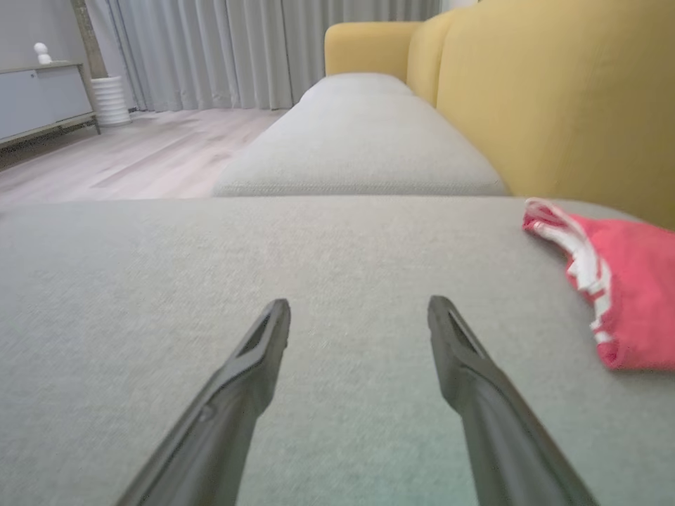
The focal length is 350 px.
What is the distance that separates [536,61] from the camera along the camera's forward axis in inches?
23.65

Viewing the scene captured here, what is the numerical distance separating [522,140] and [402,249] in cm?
47.8

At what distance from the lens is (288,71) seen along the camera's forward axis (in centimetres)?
351.1

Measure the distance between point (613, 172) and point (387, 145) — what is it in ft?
1.293

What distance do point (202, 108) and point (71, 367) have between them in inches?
158.74

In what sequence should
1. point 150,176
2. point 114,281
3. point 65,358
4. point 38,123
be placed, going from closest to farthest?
point 65,358, point 114,281, point 150,176, point 38,123

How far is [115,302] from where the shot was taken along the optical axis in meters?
0.255

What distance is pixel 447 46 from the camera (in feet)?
4.439

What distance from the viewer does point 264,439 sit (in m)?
0.166

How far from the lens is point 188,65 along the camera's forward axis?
3.526m

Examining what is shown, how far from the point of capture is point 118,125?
3.123 m

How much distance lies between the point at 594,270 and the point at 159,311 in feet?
0.986

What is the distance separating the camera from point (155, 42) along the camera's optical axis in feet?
11.268

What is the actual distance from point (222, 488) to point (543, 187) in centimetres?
66.2

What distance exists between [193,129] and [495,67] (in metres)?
2.552

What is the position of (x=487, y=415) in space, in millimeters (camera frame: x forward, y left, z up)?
(67, -31, -33)

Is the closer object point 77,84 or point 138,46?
point 77,84

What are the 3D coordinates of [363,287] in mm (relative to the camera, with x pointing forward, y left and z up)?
(260, -20, -26)

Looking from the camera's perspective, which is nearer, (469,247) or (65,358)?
(65,358)

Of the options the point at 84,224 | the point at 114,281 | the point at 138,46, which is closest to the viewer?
the point at 114,281

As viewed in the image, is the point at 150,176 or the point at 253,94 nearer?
the point at 150,176

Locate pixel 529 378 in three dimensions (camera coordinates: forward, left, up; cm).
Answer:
(19.0, -11.1, -7.3)

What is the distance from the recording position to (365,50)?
2600 millimetres
